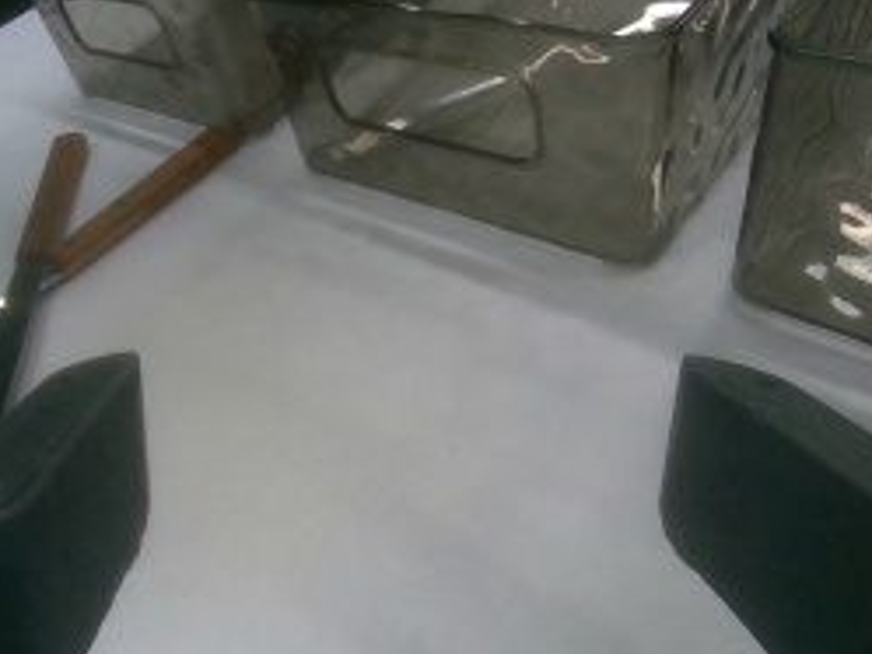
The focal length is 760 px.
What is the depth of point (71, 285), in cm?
30.2
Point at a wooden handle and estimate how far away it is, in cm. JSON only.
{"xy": [208, 148], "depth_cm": 33.2}
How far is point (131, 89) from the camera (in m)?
0.382
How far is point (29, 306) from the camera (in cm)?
28.8
